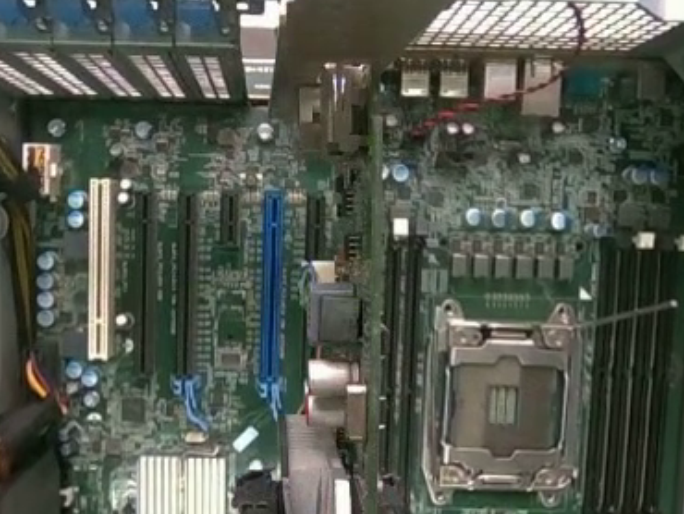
The estimated width of the CPU socket seen at (x=503, y=381) is 7.6 centimeters.
Measured point to point, the shared motherboard seen at (x=490, y=261) and the CPU socket seen at (x=503, y=381) are 5.9 centimeters apart.
